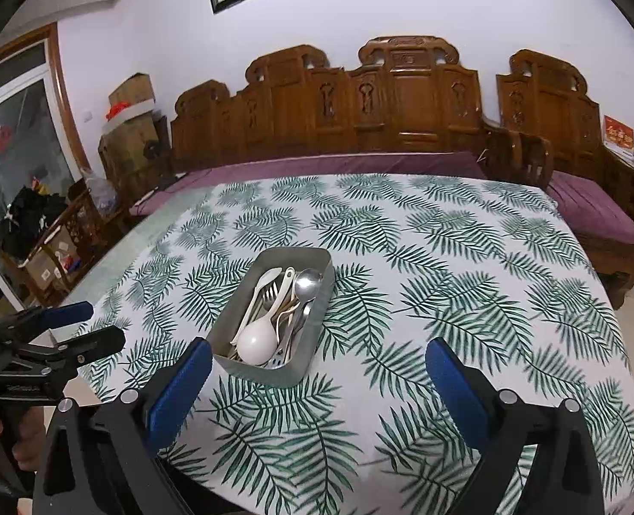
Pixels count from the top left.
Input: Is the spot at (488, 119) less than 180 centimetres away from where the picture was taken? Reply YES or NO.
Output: YES
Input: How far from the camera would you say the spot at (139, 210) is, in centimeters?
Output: 137.8
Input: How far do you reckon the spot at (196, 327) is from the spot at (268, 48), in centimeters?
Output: 161.5
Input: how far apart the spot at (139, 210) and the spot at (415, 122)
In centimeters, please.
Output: 167.4
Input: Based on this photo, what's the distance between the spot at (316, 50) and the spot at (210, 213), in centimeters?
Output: 113.8
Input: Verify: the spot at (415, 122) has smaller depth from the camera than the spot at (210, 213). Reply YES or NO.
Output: NO
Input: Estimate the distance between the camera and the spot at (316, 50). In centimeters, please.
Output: 113.9
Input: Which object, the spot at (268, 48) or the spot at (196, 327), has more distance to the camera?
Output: spot at (268, 48)
